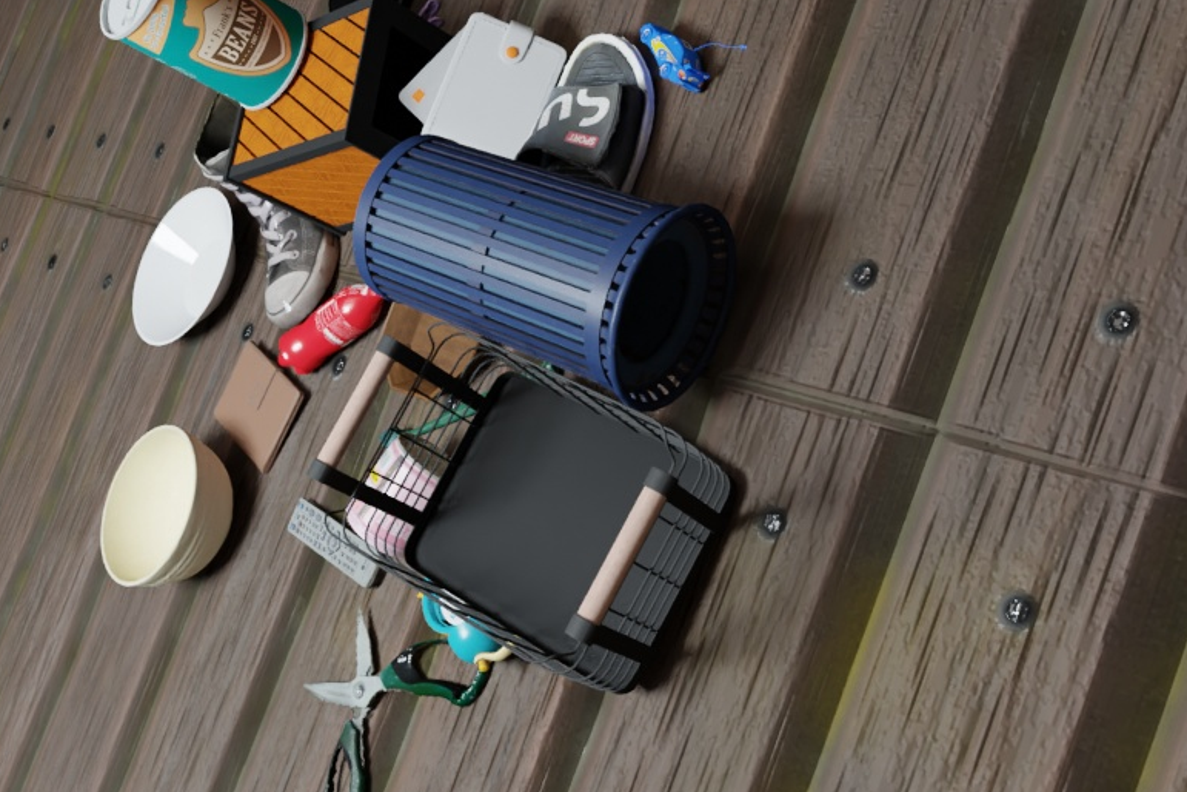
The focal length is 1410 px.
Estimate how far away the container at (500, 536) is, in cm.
91.7
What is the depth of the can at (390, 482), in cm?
109.6
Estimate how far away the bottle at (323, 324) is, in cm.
125.8
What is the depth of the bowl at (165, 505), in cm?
131.6
